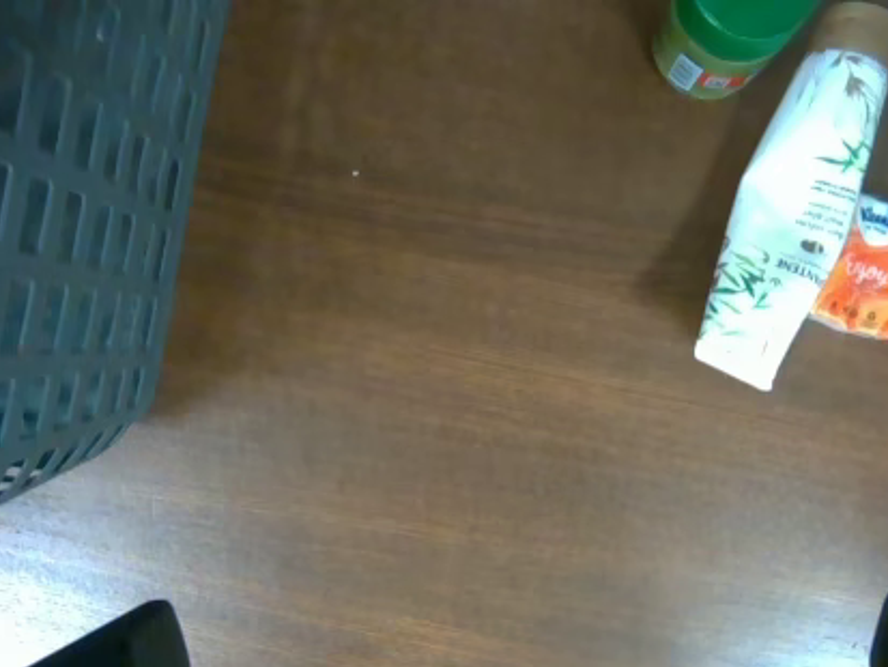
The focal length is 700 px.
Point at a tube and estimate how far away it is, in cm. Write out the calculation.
Pixel: (803, 179)
Endpoints: (744, 172), (854, 209)
Size in pixels = sqrt((854 - 744)**2 + (209 - 172)**2) = 116 px
Actual size ~ 6.4 cm
Distance from the camera = focal length * actual size / size in pixels = 700 * 6.4 / 116 = 38.6 cm
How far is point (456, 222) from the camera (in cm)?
41.5
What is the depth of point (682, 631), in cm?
43.2
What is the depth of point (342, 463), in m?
0.42
